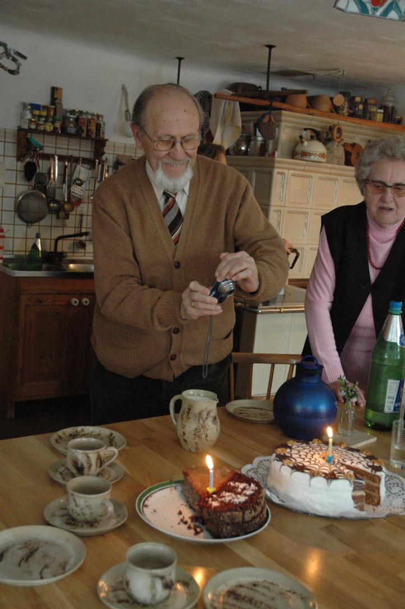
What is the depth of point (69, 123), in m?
4.55
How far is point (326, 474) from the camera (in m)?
1.18
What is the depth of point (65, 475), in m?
1.23
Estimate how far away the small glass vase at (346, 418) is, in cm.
155.4
